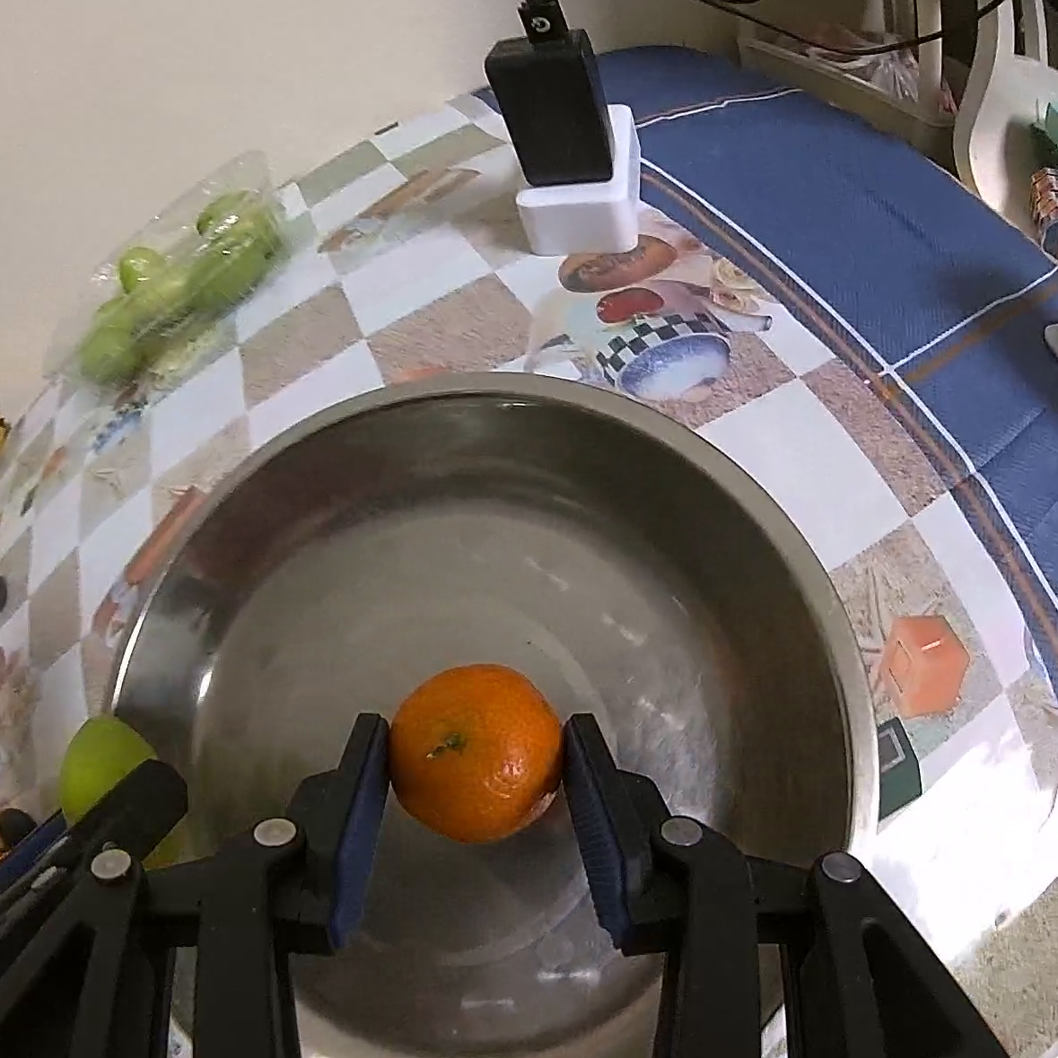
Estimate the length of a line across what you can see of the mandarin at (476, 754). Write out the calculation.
Real span ≈ 4.0 cm
Edge pixels: (476, 663), (476, 843)
Span in the image = 843 - 663 = 180 px
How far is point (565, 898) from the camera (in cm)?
13.1
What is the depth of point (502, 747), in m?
0.11
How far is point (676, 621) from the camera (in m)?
0.14
